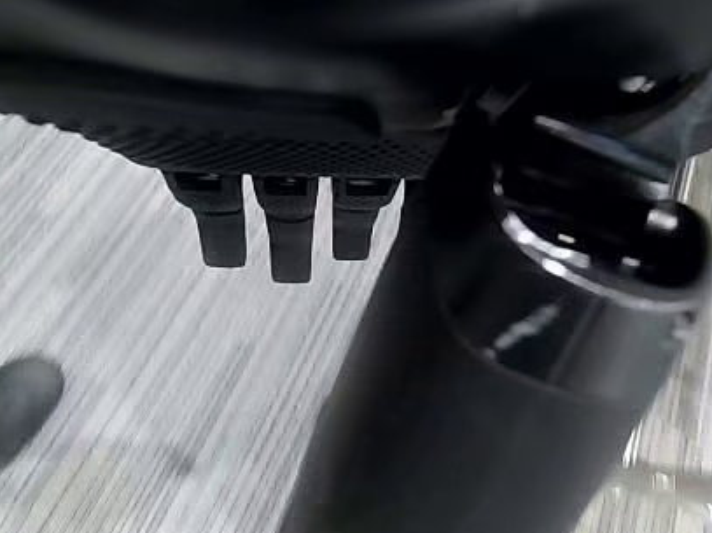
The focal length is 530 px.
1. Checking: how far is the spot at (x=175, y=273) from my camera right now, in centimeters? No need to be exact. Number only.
58
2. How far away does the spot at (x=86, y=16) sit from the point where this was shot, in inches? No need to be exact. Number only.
2
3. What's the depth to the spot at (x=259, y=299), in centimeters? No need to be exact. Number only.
61
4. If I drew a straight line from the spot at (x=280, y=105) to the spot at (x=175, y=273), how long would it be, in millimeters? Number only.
543
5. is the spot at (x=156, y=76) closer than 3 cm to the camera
no
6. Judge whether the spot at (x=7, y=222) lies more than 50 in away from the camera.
no
